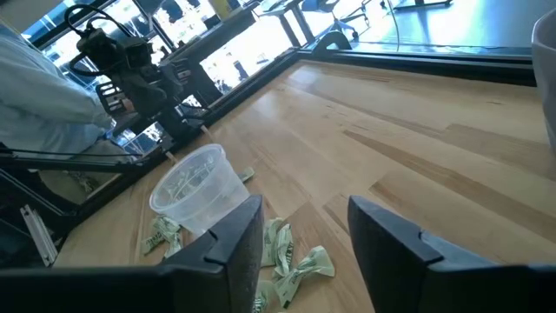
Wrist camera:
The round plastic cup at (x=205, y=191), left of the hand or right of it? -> Left!
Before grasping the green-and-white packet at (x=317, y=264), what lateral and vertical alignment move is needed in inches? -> Correction is 0.8 inches right and 4.5 inches down.
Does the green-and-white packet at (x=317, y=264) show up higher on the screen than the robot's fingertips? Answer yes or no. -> No.
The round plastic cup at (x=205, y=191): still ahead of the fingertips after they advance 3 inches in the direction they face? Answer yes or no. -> yes
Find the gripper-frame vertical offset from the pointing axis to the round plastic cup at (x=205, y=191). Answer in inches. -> Move the gripper 3.0 inches down.
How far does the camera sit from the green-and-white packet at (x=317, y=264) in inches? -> The depth is 9.4 inches.
